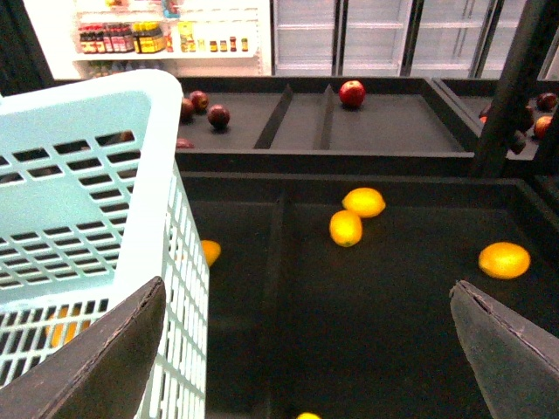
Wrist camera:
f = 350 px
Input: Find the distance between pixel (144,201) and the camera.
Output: 176 mm, roughly.
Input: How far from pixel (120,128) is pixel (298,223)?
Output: Around 568 mm.
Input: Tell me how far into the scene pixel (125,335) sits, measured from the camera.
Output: Close to 77 mm.
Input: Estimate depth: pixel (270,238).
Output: Looks like 707 mm.
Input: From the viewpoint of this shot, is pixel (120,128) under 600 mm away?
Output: yes
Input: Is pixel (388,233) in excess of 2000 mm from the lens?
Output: no
